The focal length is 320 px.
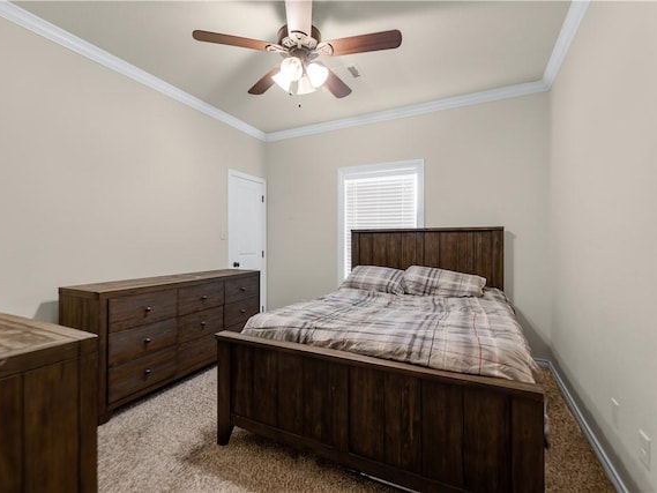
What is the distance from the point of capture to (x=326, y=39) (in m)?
2.41

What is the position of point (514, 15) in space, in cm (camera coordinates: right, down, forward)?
(126, -157, 217)

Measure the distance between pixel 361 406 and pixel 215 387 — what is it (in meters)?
1.61

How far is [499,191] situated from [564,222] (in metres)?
0.80

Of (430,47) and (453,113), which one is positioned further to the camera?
(453,113)

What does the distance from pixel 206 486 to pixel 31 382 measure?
1160 mm

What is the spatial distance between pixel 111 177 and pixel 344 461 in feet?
8.85

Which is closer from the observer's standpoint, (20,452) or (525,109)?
(20,452)

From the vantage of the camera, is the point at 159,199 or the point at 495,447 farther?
the point at 159,199

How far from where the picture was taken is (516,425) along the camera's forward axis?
1235mm

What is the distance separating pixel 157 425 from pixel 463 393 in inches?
75.2

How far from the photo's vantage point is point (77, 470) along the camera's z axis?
83 centimetres

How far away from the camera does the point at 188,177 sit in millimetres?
3285

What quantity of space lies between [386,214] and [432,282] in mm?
1096

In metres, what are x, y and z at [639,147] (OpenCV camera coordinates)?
(1.38, -0.44, 1.44)

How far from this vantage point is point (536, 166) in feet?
10.3

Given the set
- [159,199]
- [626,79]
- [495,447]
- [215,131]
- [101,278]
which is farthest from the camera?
[215,131]

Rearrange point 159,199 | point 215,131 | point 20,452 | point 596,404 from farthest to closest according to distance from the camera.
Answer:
point 215,131 → point 159,199 → point 596,404 → point 20,452

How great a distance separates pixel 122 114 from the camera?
2.66m

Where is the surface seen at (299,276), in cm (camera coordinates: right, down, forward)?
(-40, 41, 427)

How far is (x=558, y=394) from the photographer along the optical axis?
250 centimetres

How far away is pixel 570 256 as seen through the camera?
241cm

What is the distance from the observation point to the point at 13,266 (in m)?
2.00
